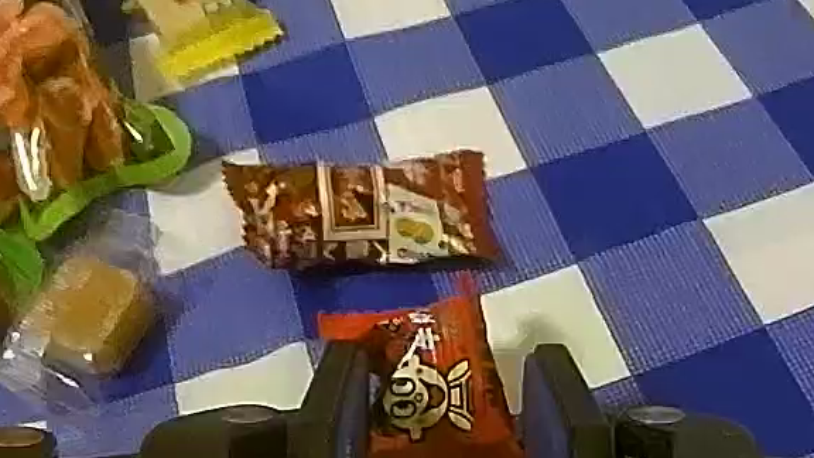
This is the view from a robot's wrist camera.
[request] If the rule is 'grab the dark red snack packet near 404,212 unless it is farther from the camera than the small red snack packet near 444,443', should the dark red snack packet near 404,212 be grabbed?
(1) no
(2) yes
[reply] (1) no
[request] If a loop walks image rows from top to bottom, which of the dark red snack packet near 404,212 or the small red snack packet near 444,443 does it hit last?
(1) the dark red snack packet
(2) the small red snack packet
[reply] (2) the small red snack packet
